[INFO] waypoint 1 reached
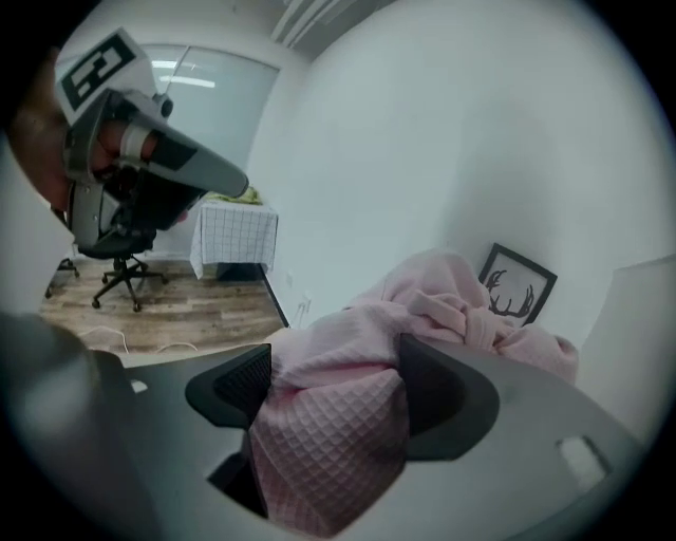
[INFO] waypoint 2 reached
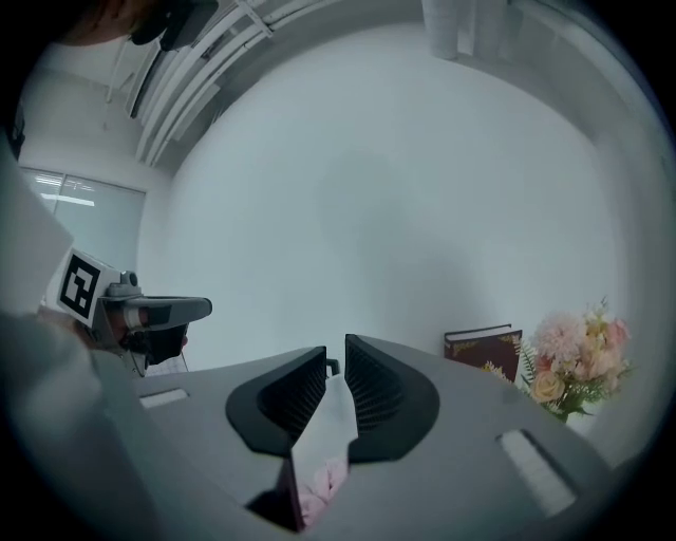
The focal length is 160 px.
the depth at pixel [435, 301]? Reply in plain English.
The distance from the camera to pixel [435, 301] comes out to 316 mm.
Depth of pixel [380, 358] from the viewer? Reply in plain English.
The camera sees pixel [380, 358] at a depth of 76 mm.
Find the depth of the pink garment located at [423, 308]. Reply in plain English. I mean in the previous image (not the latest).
The depth of the pink garment located at [423, 308] is 88 mm.
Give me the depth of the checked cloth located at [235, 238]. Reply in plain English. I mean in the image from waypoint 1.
Measured from the camera, the checked cloth located at [235, 238] is 1069 mm away.
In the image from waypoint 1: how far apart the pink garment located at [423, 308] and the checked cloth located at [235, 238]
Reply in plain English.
Taking depth into account, the pink garment located at [423, 308] and the checked cloth located at [235, 238] are 1315 mm apart.
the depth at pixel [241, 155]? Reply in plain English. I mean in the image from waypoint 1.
The range from the camera to pixel [241, 155] is 1337 mm.
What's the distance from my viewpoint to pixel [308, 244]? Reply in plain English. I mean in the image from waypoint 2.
The estimated depth of pixel [308, 244] from the camera is 442 mm.
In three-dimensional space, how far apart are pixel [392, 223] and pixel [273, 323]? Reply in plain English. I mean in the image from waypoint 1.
Measured in 3D, the distance from pixel [392, 223] to pixel [273, 323] is 1112 mm.
